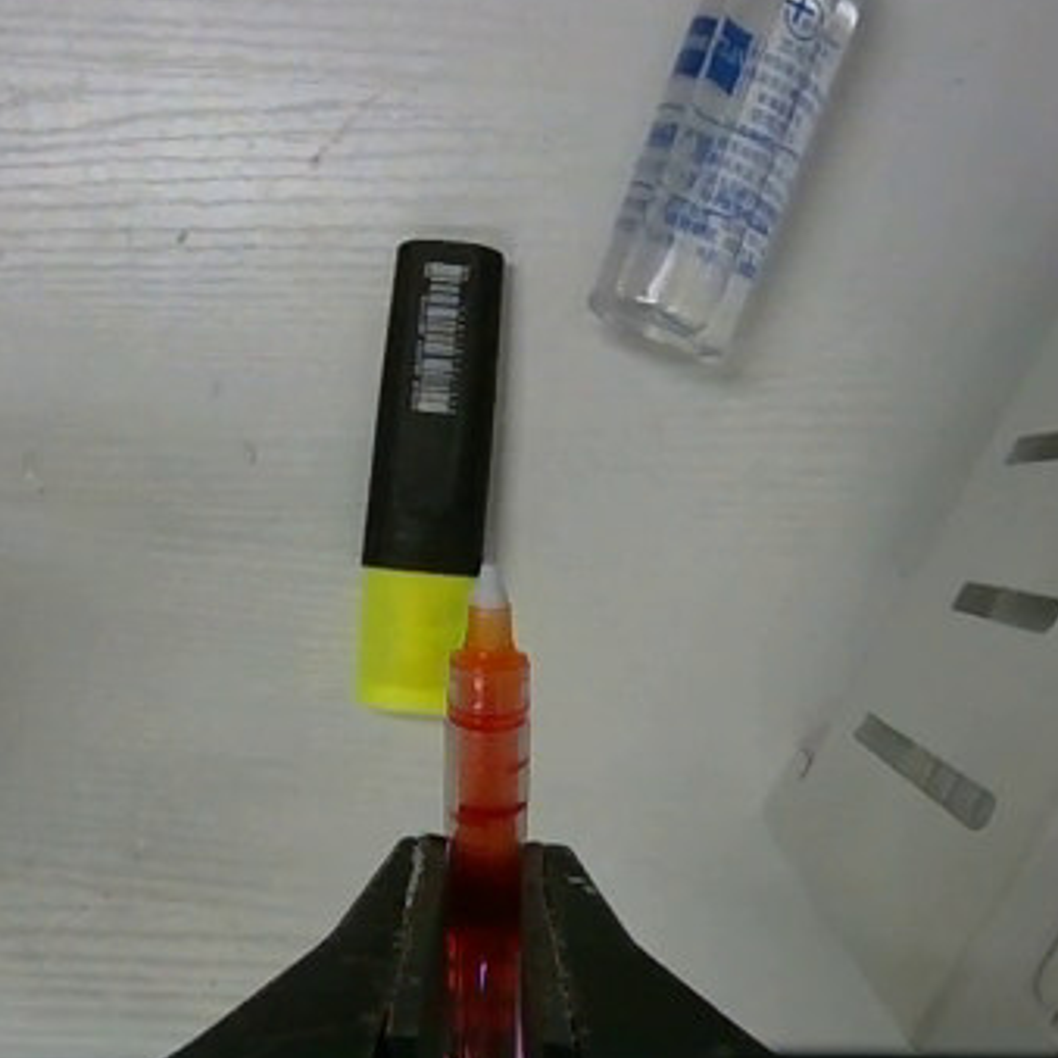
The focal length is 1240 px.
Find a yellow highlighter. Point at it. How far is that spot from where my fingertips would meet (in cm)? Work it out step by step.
Where the fingertips would meet: pixel (482, 869), depth ≈ 14.9 cm
Yellow highlighter: pixel (441, 351), depth ≈ 26.8 cm
Ahead = object depth - fingertip depth = 26.8 - 14.9 = 11.9 cm
Right of the fingertips ≈ -0.9 cm
Down from the fingertips ≈ -9.6 cm
Distance = √(ahead² + right² + down²) = √(11.9² + (-0.9)² + (-9.6)²) = 15.3 cm
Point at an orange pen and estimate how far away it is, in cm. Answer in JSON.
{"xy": [488, 672], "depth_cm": 13.6}
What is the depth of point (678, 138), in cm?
24.9
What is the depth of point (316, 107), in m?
0.275
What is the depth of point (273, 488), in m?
0.288
